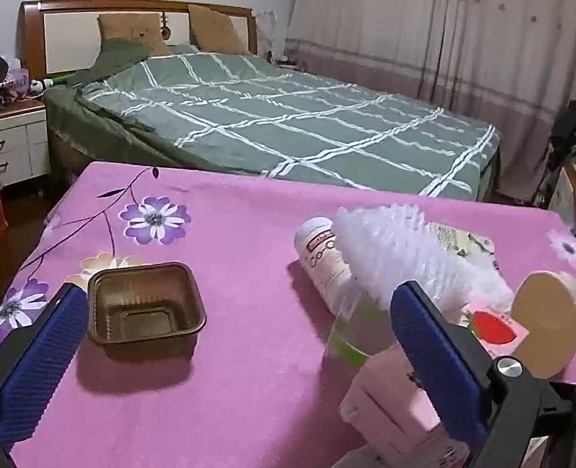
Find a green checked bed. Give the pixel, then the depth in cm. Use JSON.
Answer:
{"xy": [288, 120], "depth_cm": 141.4}

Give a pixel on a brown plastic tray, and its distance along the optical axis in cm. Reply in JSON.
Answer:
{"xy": [146, 311], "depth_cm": 24.4}

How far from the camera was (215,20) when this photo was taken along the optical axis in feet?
7.63

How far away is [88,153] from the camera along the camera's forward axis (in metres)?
1.35

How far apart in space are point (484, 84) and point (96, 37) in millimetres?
2805

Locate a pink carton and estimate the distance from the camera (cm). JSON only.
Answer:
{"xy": [389, 405], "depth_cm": 15.5}

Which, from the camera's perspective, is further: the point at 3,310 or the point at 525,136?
the point at 525,136

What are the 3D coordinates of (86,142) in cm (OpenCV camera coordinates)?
(-81.2, -36.1, 133.0)

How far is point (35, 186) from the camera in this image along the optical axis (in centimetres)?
164.8

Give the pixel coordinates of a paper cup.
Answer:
(546, 323)

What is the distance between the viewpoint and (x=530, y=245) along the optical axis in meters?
0.40

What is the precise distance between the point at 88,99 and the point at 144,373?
1.56 m

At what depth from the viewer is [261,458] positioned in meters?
0.17

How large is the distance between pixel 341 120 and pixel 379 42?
72.95 inches

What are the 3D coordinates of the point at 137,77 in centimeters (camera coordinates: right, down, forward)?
(-74.7, -78.3, 166.1)

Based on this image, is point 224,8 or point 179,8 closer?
point 179,8

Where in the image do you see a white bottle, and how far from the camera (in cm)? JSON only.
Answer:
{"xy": [320, 258], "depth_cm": 27.9}

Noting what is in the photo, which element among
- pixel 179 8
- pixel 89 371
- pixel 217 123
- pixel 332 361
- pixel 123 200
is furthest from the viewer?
pixel 179 8

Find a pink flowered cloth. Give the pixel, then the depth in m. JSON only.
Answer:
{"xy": [178, 455], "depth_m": 0.163}

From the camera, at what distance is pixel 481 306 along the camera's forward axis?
22.2 cm

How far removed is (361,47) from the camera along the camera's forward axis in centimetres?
295.1

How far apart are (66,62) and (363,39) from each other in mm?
2406

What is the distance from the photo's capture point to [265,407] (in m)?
0.20
